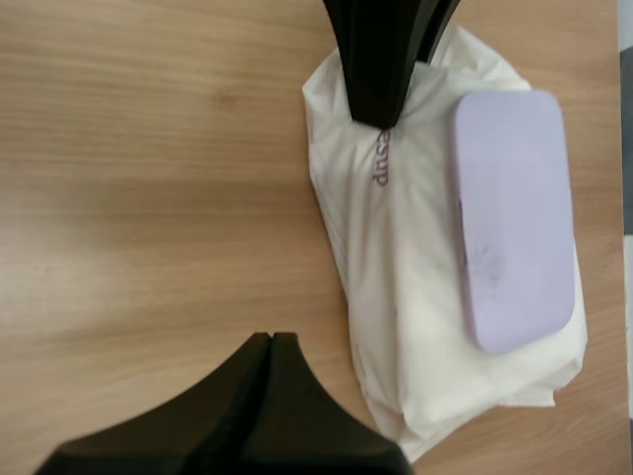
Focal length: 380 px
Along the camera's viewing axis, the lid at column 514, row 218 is 0.170 meters out.
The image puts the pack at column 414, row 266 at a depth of 0.165 meters.
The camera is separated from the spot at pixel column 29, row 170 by 0.169 meters.
